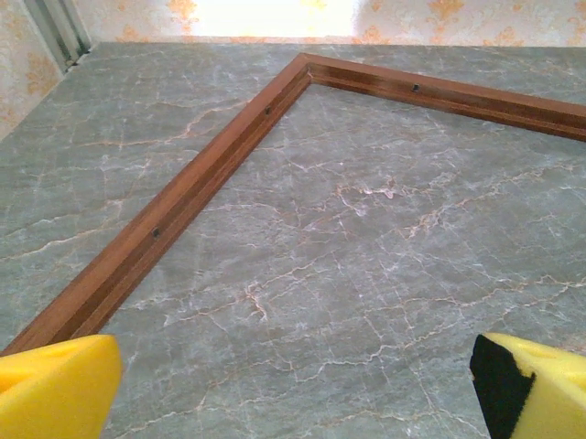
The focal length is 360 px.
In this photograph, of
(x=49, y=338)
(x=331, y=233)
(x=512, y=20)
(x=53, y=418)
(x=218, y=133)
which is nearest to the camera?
(x=53, y=418)

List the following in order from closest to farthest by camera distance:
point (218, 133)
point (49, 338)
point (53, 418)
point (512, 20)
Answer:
point (53, 418) → point (49, 338) → point (218, 133) → point (512, 20)

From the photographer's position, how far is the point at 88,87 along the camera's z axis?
333mm

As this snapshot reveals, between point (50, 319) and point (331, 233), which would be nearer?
point (50, 319)

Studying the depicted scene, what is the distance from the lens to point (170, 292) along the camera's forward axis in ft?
0.619

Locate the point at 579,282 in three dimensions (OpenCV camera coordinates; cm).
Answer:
(15.0, 3.2, 18.4)

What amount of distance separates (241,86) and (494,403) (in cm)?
30.4

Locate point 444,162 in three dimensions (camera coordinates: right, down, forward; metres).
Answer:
(0.107, -0.040, 0.247)

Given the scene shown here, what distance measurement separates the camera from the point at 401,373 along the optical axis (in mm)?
158

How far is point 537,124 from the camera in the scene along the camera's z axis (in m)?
0.264

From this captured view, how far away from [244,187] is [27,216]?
0.458 feet

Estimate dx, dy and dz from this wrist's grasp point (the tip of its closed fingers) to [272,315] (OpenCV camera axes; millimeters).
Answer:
(-9, 13, 84)

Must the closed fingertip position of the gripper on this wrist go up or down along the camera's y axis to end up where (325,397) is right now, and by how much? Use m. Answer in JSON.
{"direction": "down", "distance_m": 0.041}

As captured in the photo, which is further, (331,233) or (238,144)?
(238,144)

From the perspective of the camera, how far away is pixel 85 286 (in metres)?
0.180

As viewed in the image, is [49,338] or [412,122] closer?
[49,338]

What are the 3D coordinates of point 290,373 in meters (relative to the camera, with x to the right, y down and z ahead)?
(0.001, 0.068, 0.160)

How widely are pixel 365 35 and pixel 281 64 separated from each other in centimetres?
11.6

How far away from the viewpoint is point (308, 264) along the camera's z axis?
0.645 ft

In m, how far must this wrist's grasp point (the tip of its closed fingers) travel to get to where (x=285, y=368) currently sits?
0.075

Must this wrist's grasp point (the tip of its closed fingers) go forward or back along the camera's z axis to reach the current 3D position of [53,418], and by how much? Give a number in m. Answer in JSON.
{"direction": "back", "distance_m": 0.021}

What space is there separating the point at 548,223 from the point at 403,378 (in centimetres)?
13.3

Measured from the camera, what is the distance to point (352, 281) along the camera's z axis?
0.621ft

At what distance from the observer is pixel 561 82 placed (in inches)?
12.15

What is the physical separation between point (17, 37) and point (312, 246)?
0.398 meters

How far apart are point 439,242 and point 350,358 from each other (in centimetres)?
8.6

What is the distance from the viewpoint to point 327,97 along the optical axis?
306mm
